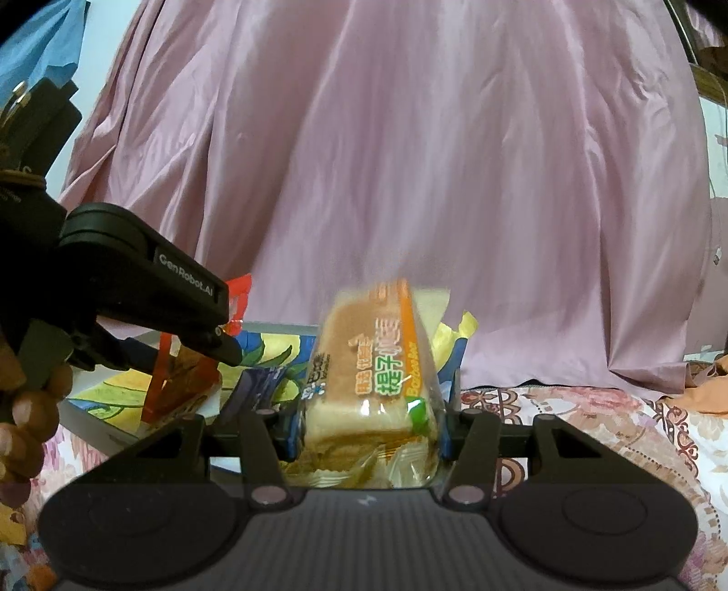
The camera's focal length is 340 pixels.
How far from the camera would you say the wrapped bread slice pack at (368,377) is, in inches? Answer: 4.1 in.
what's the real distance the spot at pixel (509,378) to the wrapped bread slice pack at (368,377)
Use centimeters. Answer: 35.4 cm.
